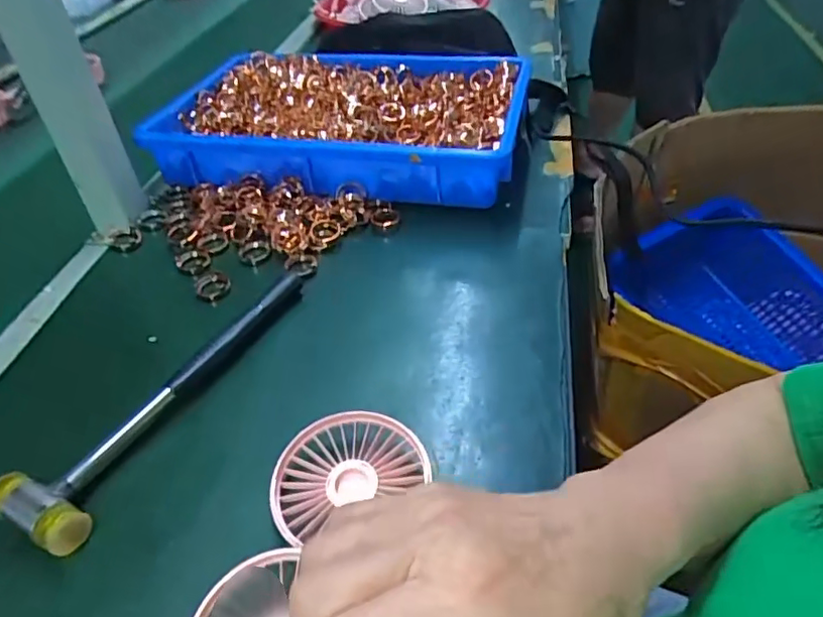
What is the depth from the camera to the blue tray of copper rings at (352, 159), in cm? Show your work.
Opposite edges: (135, 129), (518, 137)
Real span across the line of sight ≈ 40.7 cm
Span in pixels = √((518 - 135)² + (137 - 129)²) = 383 px
Focal length ≈ 600 px
Depth = focal length × real span / span in pixels = 600 × 40.7 / 383 = 63.8 cm
